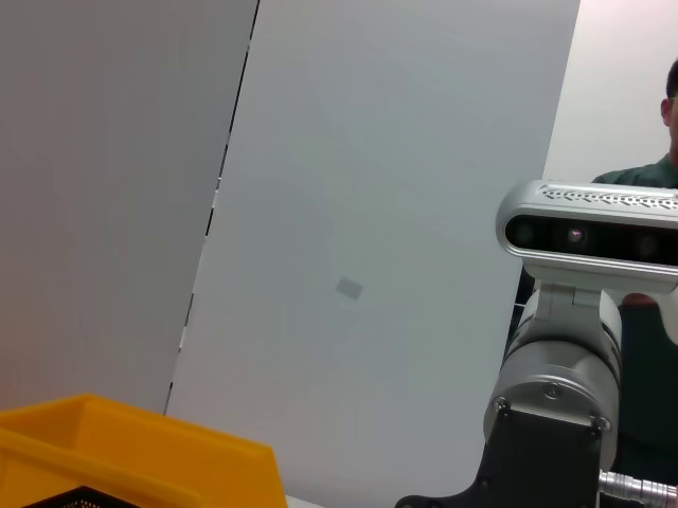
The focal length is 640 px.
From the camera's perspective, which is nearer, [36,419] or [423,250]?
[36,419]

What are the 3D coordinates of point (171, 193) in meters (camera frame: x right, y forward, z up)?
(-0.180, 0.729, 0.071)

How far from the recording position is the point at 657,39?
6.619ft

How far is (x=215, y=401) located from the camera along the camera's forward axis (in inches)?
32.41

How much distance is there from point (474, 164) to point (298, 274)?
0.843ft

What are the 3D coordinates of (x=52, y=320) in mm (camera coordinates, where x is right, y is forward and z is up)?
(-252, 589, -58)

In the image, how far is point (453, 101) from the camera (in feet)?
2.62

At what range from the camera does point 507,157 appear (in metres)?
0.79

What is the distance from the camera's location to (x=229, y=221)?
825 mm

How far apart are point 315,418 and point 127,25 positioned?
49.5 centimetres

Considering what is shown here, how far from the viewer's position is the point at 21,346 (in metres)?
0.56

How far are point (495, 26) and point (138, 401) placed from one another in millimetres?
623

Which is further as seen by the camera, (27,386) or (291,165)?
(291,165)

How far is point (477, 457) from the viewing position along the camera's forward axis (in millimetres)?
789

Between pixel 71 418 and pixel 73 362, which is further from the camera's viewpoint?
pixel 73 362

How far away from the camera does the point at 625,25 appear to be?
6.713 feet

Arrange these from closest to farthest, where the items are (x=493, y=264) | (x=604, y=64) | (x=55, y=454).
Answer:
1. (x=55, y=454)
2. (x=493, y=264)
3. (x=604, y=64)

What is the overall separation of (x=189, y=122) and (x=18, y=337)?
30.3 cm

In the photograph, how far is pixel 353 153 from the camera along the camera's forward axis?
0.81 metres

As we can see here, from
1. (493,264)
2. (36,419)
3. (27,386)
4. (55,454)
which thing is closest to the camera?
(55,454)

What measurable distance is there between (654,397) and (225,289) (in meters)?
1.01

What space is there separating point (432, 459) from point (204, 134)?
481 millimetres

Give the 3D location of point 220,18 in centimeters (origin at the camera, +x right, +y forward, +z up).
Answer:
(-12.7, 75.1, 27.6)
